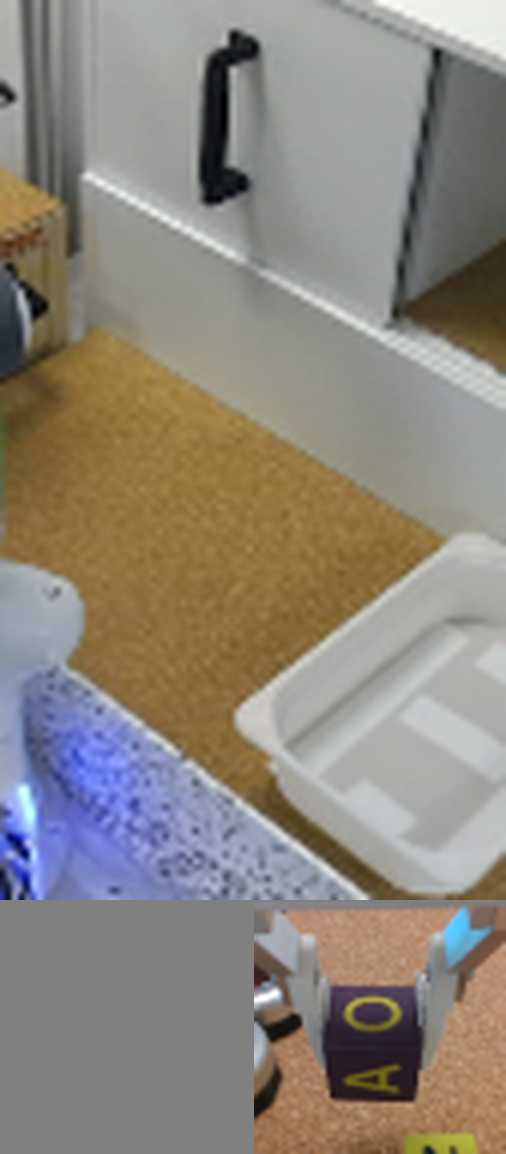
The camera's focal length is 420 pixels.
[request] Range to the surface at <455, 1152>?
[reply] 19.2 cm
[request] Next, the distance between the surface at <271, 1027> and the surface at <432, 1087>.
[reply] 12.3 cm
[request] Depth estimate for the surface at <332, 1143>, please.
[reply] 23.6 cm
